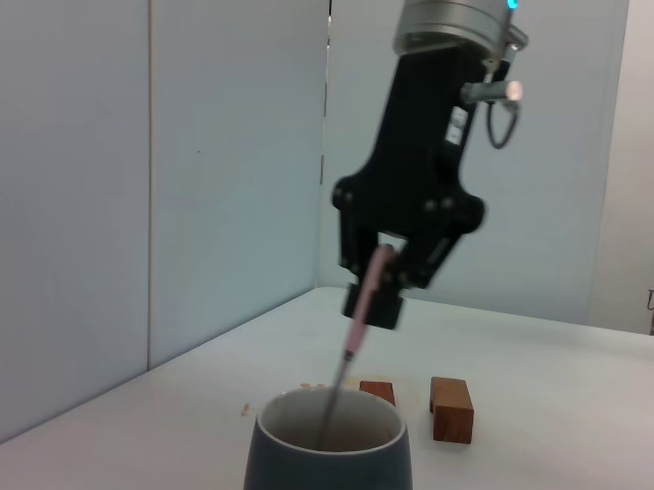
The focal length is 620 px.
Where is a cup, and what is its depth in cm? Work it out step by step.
Pixel: (329, 458)
Opposite edges: (251, 438), (408, 438)
Size in the image = 408 - 251 = 157 px
Actual size ≈ 7.9 cm
Depth = focal length * actual size / size in the image = 620 * 7.9 / 157 = 31.2 cm
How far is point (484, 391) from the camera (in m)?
0.60
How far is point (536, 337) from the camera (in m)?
0.78
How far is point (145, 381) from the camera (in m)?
0.59
